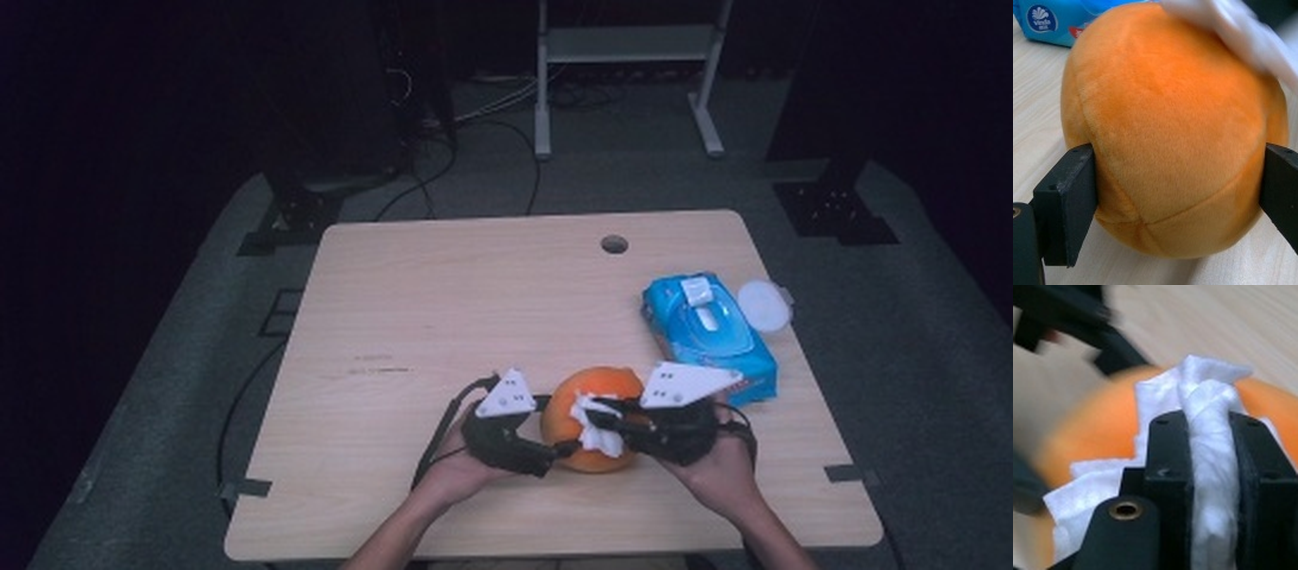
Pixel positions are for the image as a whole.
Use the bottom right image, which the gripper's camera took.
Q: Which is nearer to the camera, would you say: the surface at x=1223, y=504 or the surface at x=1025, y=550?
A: surface at x=1223, y=504
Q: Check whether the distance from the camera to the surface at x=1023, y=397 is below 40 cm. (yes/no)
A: yes
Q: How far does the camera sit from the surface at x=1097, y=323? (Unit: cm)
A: 18.1
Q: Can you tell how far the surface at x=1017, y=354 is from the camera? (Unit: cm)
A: 32.6
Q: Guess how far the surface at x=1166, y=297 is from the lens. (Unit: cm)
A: 38.5
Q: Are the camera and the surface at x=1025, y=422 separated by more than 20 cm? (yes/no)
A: yes
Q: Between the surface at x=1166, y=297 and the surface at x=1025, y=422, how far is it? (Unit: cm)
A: 18.8
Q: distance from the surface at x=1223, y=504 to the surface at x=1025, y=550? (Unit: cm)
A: 16.5
